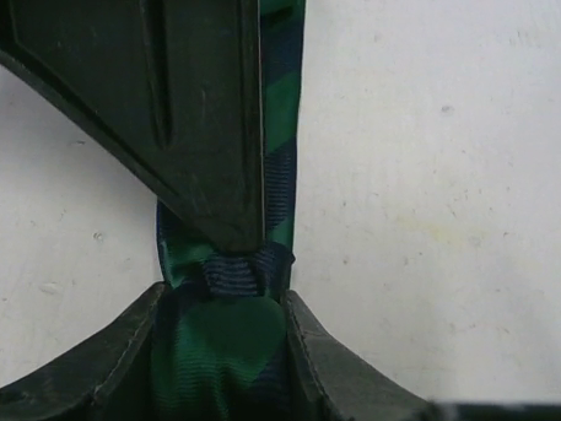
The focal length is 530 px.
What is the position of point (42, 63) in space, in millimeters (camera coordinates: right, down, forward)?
(-52, -32, 114)

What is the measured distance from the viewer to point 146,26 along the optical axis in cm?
11.0

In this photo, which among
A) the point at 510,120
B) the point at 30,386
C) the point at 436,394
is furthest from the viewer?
the point at 510,120

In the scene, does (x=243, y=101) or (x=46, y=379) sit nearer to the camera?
(x=46, y=379)

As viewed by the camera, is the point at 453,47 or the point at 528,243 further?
the point at 453,47

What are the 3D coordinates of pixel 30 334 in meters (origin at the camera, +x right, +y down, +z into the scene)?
(-0.071, 0.035, 0.144)

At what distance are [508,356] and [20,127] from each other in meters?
0.173

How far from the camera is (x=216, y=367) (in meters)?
0.101

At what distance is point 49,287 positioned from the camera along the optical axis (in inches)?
5.97

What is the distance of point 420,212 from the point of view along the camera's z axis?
175mm

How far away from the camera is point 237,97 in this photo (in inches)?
4.62

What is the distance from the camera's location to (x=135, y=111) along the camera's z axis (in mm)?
117

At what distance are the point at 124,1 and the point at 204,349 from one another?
73mm

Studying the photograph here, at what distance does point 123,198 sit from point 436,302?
10.2cm

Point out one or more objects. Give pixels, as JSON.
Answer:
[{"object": "tie", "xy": [225, 368]}]

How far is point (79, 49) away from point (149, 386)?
7.3cm

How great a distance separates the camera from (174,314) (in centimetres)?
11.0

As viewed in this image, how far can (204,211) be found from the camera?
0.123m
